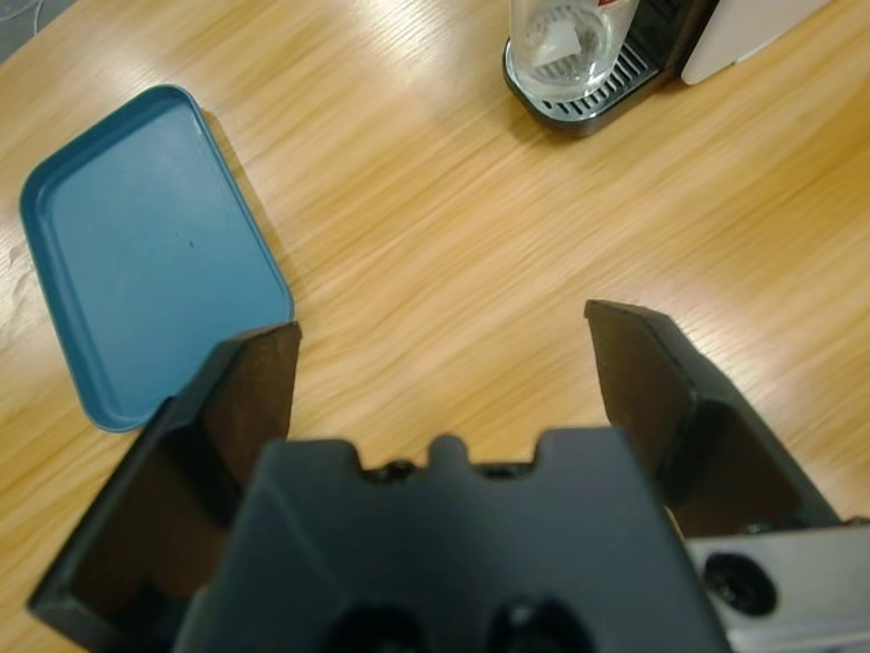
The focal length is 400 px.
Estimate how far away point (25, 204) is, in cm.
31.2
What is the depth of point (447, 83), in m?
0.290
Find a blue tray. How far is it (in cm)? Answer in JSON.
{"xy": [155, 264], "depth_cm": 30.2}
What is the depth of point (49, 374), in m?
0.303
